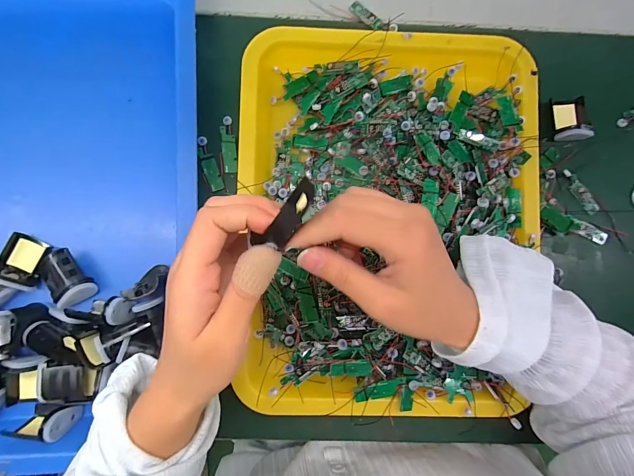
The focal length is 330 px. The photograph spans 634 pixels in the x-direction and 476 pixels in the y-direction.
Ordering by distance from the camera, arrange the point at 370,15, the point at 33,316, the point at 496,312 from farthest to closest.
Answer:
the point at 370,15 → the point at 33,316 → the point at 496,312

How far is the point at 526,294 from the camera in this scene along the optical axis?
8.41 inches

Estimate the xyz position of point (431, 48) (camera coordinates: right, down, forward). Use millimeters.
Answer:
(104, -171, 298)

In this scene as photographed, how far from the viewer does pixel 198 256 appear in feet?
0.530

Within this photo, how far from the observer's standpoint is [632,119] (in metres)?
0.327

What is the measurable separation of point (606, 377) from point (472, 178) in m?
0.168

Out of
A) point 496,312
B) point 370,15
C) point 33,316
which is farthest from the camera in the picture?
point 370,15

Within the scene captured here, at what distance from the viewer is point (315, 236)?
170 mm

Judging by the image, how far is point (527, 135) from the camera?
293mm

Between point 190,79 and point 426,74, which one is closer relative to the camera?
point 190,79

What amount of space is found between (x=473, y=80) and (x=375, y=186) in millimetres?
140

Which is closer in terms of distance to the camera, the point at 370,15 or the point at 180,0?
the point at 180,0

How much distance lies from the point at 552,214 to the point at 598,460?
0.191 meters

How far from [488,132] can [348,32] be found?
0.155 m

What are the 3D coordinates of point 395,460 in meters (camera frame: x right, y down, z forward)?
(0.065, 0.183, 0.273)

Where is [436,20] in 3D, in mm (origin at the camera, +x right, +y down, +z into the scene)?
(117, -213, 323)

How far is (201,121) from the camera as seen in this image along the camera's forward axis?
1.030 feet

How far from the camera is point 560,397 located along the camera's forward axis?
9.07 inches

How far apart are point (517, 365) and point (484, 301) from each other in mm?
45

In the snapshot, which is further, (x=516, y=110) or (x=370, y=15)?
(x=370, y=15)

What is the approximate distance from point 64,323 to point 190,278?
0.194 metres

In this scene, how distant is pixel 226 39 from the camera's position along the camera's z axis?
323 mm

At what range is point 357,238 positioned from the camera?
0.540ft
